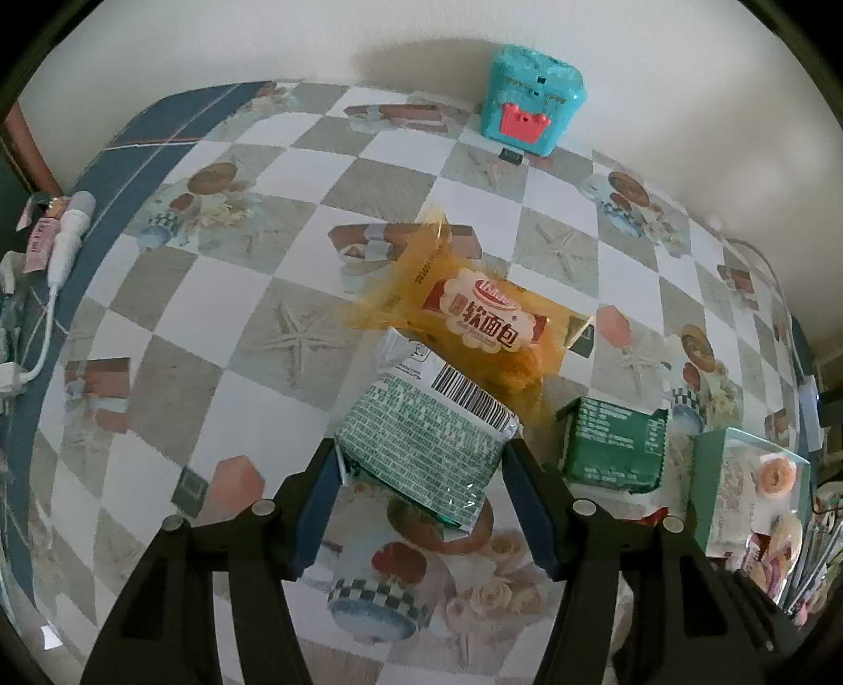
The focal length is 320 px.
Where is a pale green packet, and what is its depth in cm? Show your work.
Position in the image: (425, 431)
Edge pixels: (366, 390), (494, 471)
Size in the image = √((494 − 366)² + (471 − 390)²) = 151 px
Physical size ≈ 5.8 cm
Distance from the camera = focal length × physical size ÷ size in the image = 320 × 5.8 ÷ 151 = 12.3 cm
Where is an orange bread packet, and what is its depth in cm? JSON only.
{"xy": [501, 334], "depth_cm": 12.8}
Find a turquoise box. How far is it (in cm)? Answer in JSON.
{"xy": [533, 96], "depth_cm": 17.7}
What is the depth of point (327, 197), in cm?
19.7
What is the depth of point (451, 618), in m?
0.126
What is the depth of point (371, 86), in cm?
25.4
